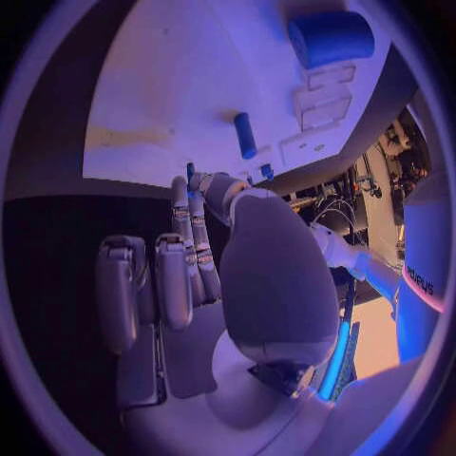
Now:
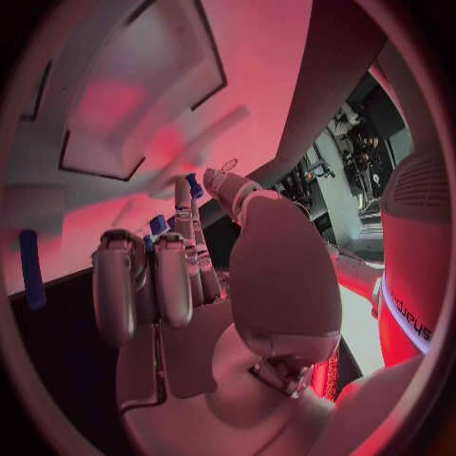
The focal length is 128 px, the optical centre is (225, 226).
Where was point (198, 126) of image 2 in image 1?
[321, 123]
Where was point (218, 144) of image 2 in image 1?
[321, 134]
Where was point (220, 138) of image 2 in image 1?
[324, 131]
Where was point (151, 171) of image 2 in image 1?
[293, 133]
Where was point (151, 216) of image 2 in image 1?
[265, 162]
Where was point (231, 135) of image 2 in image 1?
[328, 132]
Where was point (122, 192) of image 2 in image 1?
[276, 136]
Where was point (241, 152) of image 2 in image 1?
[326, 142]
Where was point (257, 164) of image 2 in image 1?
[327, 155]
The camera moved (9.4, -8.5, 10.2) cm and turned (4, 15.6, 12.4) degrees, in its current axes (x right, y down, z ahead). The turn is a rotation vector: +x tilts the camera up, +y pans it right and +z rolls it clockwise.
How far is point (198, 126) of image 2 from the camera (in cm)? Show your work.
In image 1: (321, 123)
Lens distortion: too large to triangulate
Depth by eye: about 7.7 cm
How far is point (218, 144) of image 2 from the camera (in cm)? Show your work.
In image 1: (321, 134)
Lens distortion: too large to triangulate
Depth by eye: about 10.6 cm
